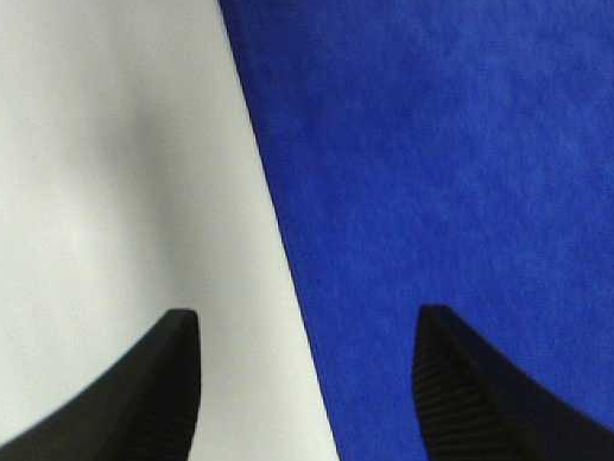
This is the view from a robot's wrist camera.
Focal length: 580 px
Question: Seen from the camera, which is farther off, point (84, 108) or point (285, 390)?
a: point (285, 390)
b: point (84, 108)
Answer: a: point (285, 390)

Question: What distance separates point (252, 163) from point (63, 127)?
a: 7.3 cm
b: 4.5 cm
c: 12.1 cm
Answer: a: 7.3 cm

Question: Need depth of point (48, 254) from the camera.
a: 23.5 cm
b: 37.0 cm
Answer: a: 23.5 cm

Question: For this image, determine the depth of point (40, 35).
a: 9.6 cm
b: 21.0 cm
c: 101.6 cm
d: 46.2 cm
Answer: b: 21.0 cm

